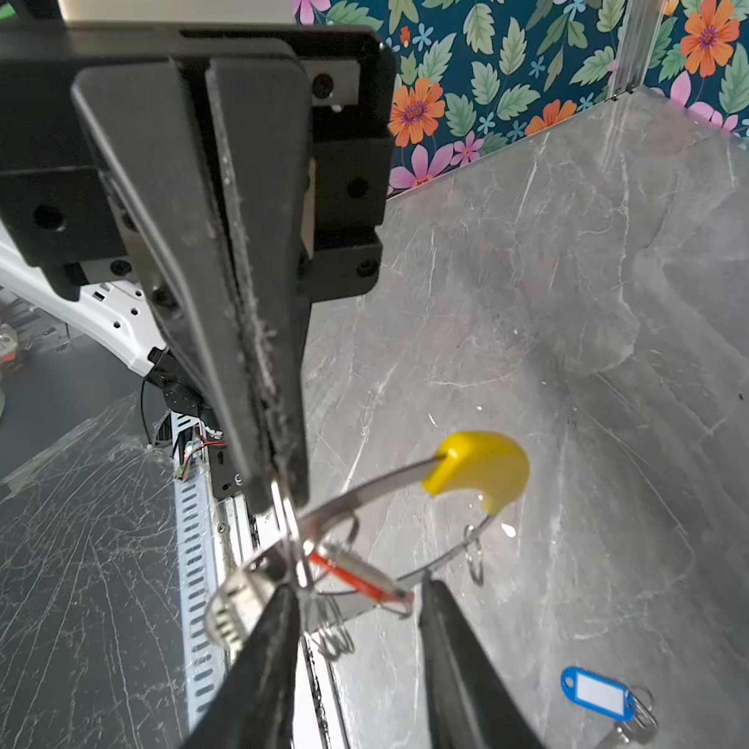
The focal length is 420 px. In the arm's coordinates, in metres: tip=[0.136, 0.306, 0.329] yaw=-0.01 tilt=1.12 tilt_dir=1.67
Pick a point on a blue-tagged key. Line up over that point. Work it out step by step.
Blue-tagged key: pixel (588, 690)
Where the gripper would land: (443, 670)
Error right in the picture ≈ 0.105 m
Error up in the picture ≈ -0.014 m
Picture right, in the arm's axes = (cos(yaw), sin(yaw)) = (cos(-0.01), sin(-0.01)) = (1.000, -0.010)
Picture up, in the arm's axes = (-sin(yaw), cos(yaw)) = (0.010, 1.000)
Move = error right · picture right + error up · picture up = 0.105 · (1.000, -0.010) + (-0.014) · (0.010, 1.000) = (0.105, -0.015) m
Target = tip + move = (0.136, 0.306) + (0.105, -0.015) = (0.241, 0.291) m
Length of the move = √(0.105² + (-0.015)²) = 0.106 m
Lined up before moving (within 0.02 m)? 0.106 ≥ 0.02, so no
